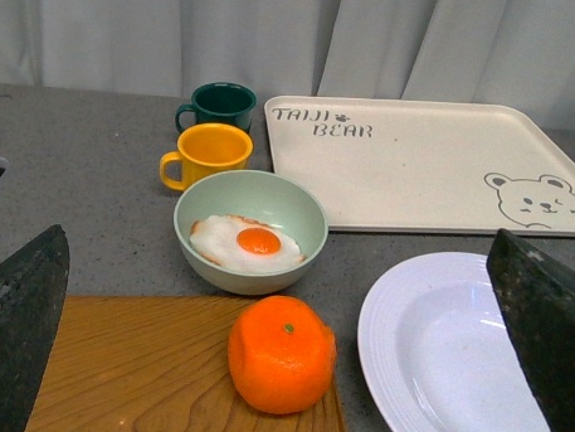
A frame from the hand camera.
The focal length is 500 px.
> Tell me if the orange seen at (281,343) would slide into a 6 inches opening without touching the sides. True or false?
true
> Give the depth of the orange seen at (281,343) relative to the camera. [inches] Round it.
13 inches
